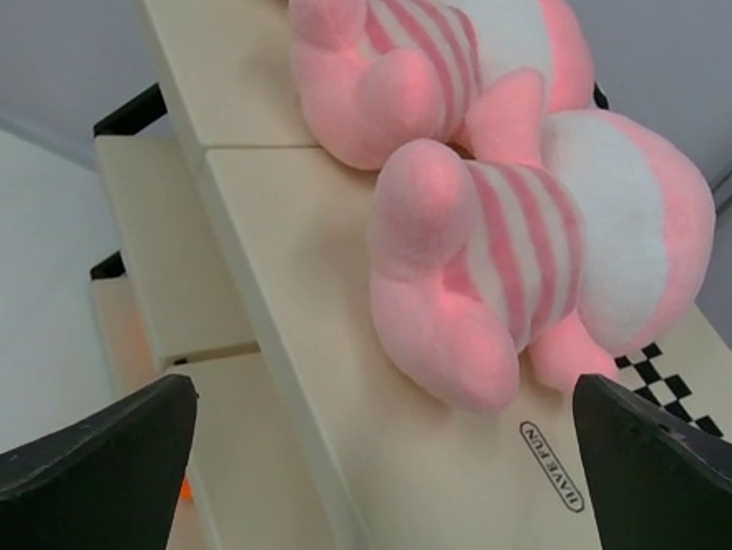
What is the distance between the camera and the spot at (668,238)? 25.2 centimeters
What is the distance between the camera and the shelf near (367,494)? 22.3 centimeters
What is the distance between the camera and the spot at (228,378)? 46.3 centimeters
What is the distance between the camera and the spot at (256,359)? 48.0 centimeters
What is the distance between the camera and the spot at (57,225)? 78.1 centimeters
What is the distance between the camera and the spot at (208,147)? 30.6 centimeters
